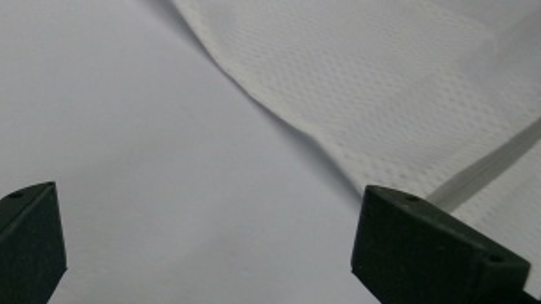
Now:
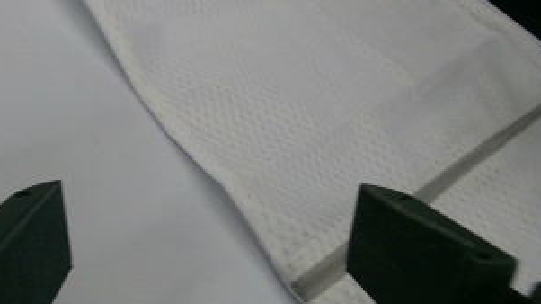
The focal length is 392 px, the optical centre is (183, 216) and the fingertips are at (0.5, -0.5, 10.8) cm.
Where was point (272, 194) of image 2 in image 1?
[363, 143]
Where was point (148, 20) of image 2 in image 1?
[221, 2]
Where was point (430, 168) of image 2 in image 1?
[523, 115]
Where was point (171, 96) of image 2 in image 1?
[250, 65]
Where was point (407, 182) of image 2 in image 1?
[500, 130]
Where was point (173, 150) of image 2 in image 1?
[259, 113]
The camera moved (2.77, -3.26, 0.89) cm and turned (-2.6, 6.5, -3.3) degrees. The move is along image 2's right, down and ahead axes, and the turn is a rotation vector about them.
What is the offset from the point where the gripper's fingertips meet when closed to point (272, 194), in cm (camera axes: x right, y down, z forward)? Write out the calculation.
In image 1: (363, 143)
Lens distortion: small
Corrected for the turn = (363, 143) rotated by (2.6, -6.5, 3.3) degrees = (317, 137)
Parallax in y = 137 - 194 = -57 px
Pixels from centre = 137 - 216 = -79 px
Depth = (focal length × move down - pixels from centre × move ahead) / parallax = (392 × (-3.26) - (-79) × 0.89) / (-57) = (-1277.92 - (-70.31)) / (-57) = -1207.61 / (-57) = 21.2 cm
Right of the camera = (x - centre x) × depth / focal length = (272 - 183) × 21.2 / 392 = 4.8 cm
Down from the camera = (y - centre y) × depth / focal length = (194 - 216) × 21.2 / 392 = -1.2 cm
Offset = (right, down, depth) - fingertips = (4.8, -1.2, 21.2) - (0.5, -0.5, 10.8) = (4.3, -0.7, 10.4) cm
Between the fingers? no
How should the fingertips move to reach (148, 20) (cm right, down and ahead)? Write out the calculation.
In image 1: (221, 2)
Lens distortion: small
Corrected for the turn = (221, 2) rotated by (2.6, -6.5, 3.3) degrees = (190, -19)
Parallax in x = 190 - 148 = 42 px
Pixels from centre = 190 - 183 = 7 px
Depth = (focal length × move right - pixels from centre × move ahead) / parallax = (392 × 2.77 - 7 × 0.89) / 42 = (1085.84 - 6.23) / 42 = 1079.61 / 42 = 25.7 cm
Right of the camera = (x - centre x) × depth / focal length = (148 - 183) × 25.7 / 392 = -2.3 cm
Down from the camera = (y - centre y) × depth / focal length = (20 - 216) × 25.7 / 392 = -12.8 cm
Offset = (right, down, depth) - fingertips = (-2.3, -12.8, 25.7) - (0.5, -0.5, 10.8) = (-2.8, -12.3, 14.9) cm
Between the fingers? no
